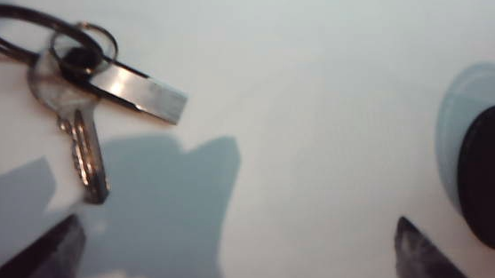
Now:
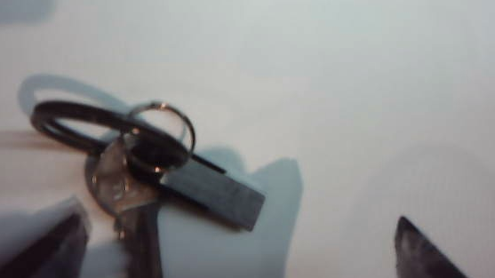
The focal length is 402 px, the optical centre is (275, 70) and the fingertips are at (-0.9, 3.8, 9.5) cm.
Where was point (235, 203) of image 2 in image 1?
[159, 102]
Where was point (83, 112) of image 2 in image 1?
[8, 11]
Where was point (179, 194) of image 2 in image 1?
[108, 93]
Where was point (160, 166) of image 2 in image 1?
[87, 68]
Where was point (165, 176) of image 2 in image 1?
[94, 78]
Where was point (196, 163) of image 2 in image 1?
[121, 69]
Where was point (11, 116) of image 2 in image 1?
out of view
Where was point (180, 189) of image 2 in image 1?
[109, 90]
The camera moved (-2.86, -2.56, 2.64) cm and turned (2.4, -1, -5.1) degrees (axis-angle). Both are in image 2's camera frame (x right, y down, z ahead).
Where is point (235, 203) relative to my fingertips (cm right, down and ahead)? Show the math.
Match in image 1: (159, 102)
Lens distortion: small
With the camera's turn undone = (159, 102) rotated by (-2.4, 1, 5.1) degrees = (163, 109)
Shift in y = 109 − 203 = -94 px
Pixels from centre = 109 − 70 = 39 px
Depth = (focal length × move down − pixels from centre × move ahead) / shift = (402 × (-2.56) − 39 × 2.64) / (-94) = (-1029.12 − 102.96) / (-94) = -1132.08 / (-94) = 12.0 cm
Right of the camera = (x − centre x) × depth / focal length = (235 − 275) × 12.0 / 402 = -1.2 cm
Down from the camera = (y − centre y) × depth / focal length = (203 − 70) × 12.0 / 402 = 4.0 cm
From the fingertips = (right, down, depth) − fingertips = (-1.2, 4.0, 12.0) − (-0.9, 3.8, 9.5) = (-0.3, 0.2, 2.5) cm
Between the fingers? no
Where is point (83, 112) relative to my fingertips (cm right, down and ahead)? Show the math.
Match in image 1: (8, 11)
Lens distortion: small
With the camera's turn undone = (8, 11) rotated by (-2.4, 1, 5.1) degrees = (25, 6)
Shift in y = 6 − 112 = -106 px
Pixels from centre = 6 − 70 = -64 px
Depth = (focal length × move down − pixels from centre × move ahead) / shift = (402 × (-2.56) − (-64) × 2.64) / (-106) = (-1029.12 − (-168.96)) / (-106) = -860.16 / (-106) = 8.1 cm
Right of the camera = (x − centre x) × depth / focal length = (83 − 275) × 8.1 / 402 = -3.9 cm
Down from the camera = (y − centre y) × depth / focal length = (112 − 70) × 8.1 / 402 = 0.8 cm
From the fingertips = (right, down, depth) − fingertips = (-3.9, 0.8, 8.1) − (-0.9, 3.8, 9.5) = (-3.0, -3.0, -1.4) cm
Between the fingers? no
